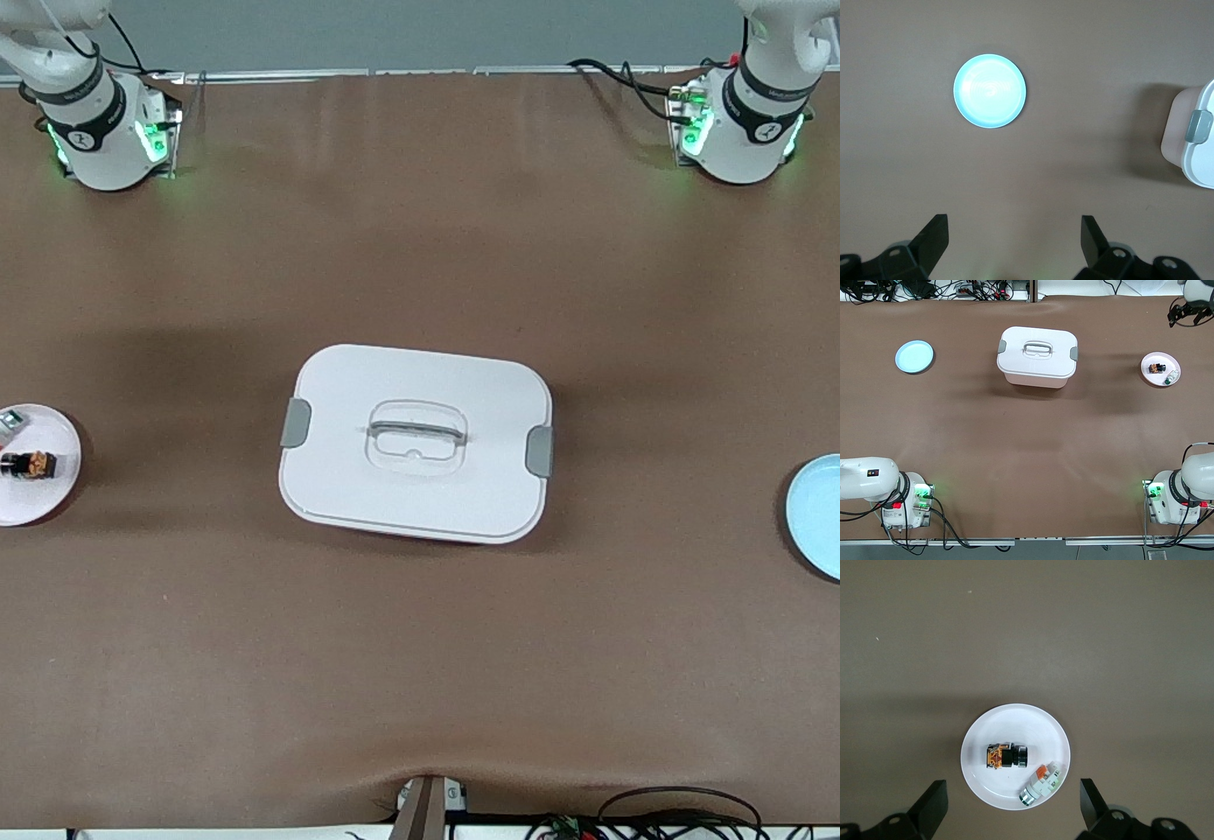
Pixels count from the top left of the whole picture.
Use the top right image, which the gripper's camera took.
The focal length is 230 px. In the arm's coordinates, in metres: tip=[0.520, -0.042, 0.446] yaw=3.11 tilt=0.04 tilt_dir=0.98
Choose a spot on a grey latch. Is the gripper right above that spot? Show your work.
Grey latch: pixel (1199, 127)
Going straight down, the gripper lands at: (1029, 144)
Error right in the image ≈ 0.337 m
Error up in the image ≈ 0.050 m
Image right, in the arm's axes = (cos(yaw), sin(yaw)) = (cos(3.11), sin(3.11)) = (-1.000, 0.032)
Image up, in the arm's axes = (-sin(yaw), cos(yaw)) = (-0.032, -1.000)
Move = error right × image right + error up × image up = 0.337 × (-1.000, 0.032) + 0.050 × (-0.032, -1.000) = (-0.339, -0.039) m
New position = tip + move = (0.520, -0.042) + (-0.339, -0.039) = (0.181, -0.081) m
Length of the move = √((-0.339)² + (-0.039)²) = 0.341 m
Lined up (within 0.02 m)? 0.341 ≥ 0.02, so no
